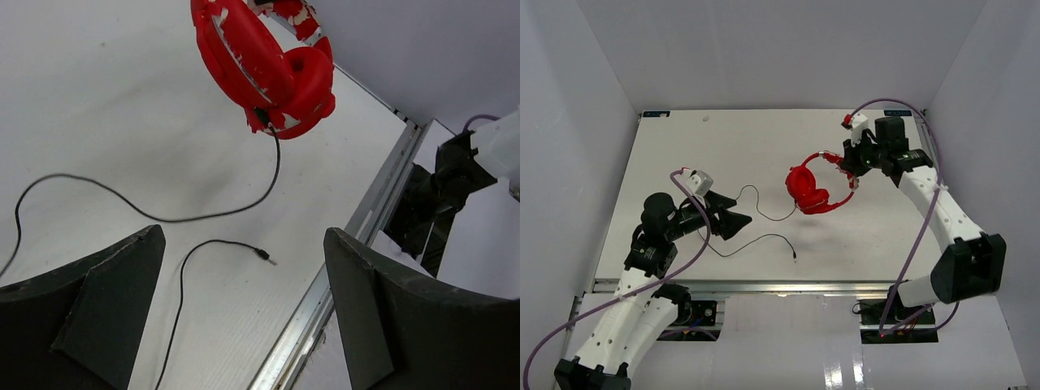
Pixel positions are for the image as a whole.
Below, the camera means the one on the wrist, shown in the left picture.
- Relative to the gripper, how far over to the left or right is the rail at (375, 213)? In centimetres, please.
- 20.9 centimetres right
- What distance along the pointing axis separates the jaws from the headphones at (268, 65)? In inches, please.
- ~5.6 inches
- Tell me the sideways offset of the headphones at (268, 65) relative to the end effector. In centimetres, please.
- 1.5 centimetres right
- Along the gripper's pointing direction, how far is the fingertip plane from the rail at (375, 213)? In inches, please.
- ~9.4 inches
